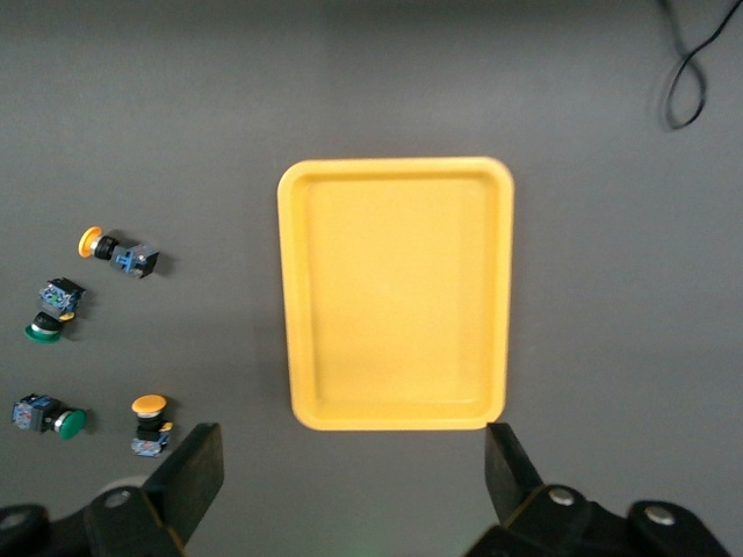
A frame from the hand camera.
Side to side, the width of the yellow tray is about 27 centimeters.
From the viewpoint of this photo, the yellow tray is 56 centimeters away.
